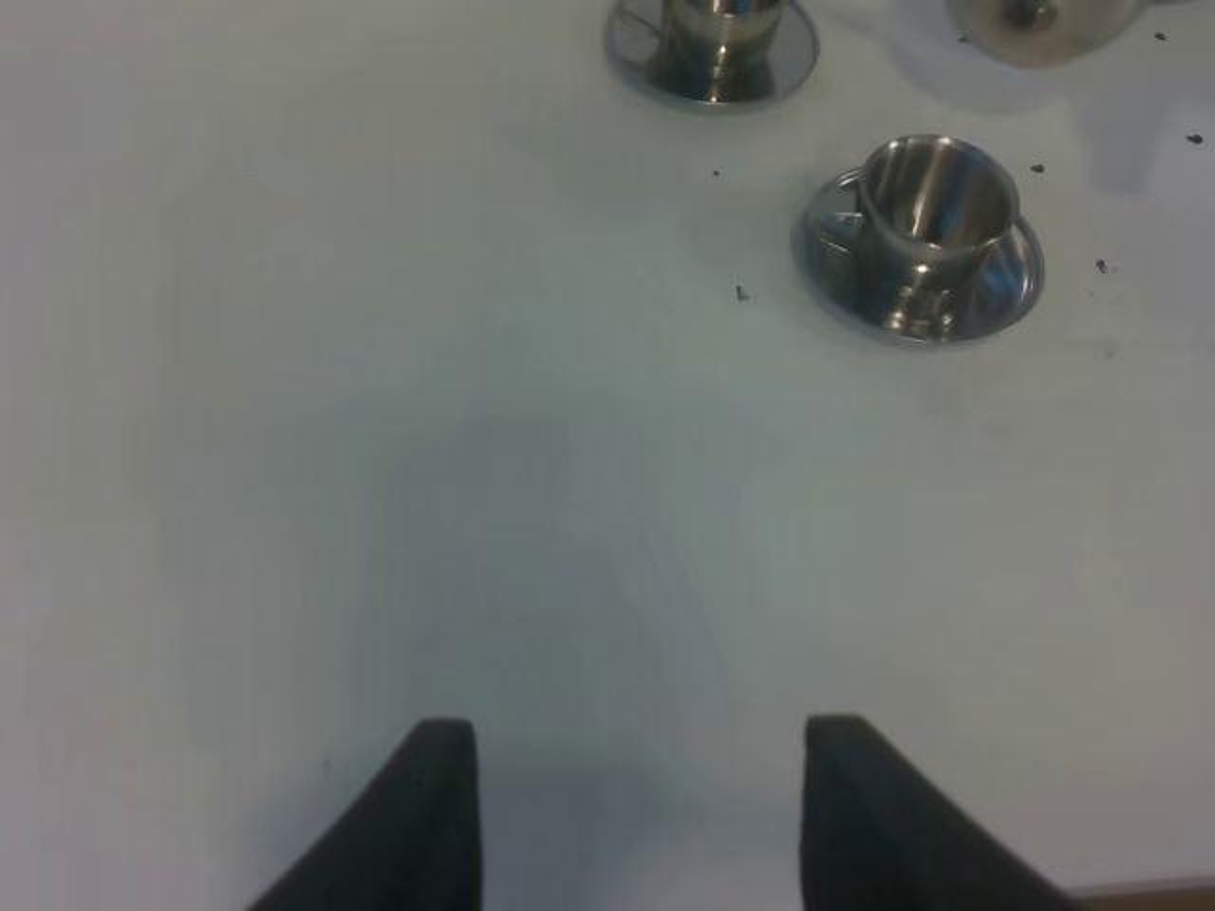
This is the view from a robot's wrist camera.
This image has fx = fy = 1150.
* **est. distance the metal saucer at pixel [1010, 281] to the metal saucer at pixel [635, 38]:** 0.197 m.
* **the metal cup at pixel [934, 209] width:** 0.051 m.
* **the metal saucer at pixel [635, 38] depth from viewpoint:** 0.509 m.
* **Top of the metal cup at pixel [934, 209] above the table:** 0.045 m.
